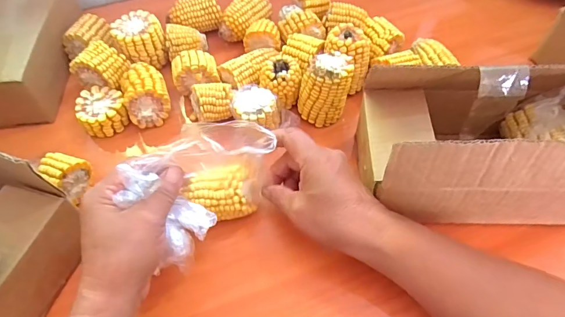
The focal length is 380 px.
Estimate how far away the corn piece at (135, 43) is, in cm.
48.1
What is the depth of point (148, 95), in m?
0.419
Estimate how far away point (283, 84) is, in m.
0.421
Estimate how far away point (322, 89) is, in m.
0.398
